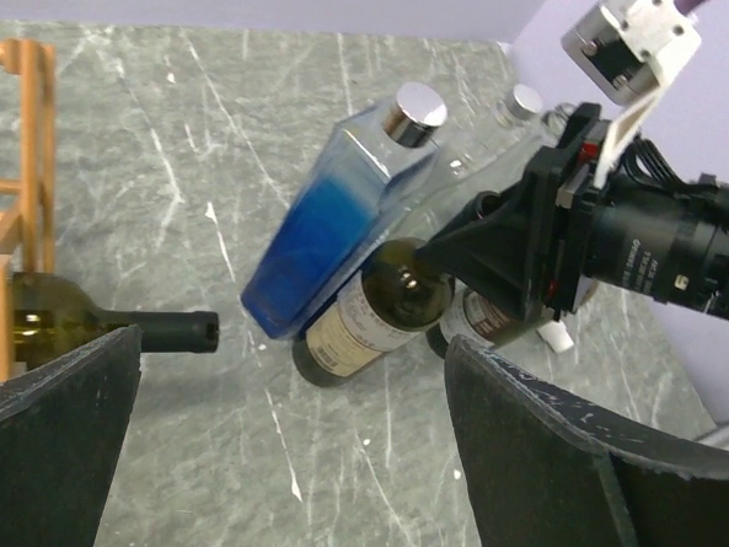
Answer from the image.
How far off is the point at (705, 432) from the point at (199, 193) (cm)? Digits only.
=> 73.2
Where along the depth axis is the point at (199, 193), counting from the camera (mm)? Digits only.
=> 582
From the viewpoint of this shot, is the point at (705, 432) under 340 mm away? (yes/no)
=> no
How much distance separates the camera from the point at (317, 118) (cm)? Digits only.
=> 70.8
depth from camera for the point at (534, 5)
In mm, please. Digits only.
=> 929
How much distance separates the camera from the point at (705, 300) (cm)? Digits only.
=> 25.8
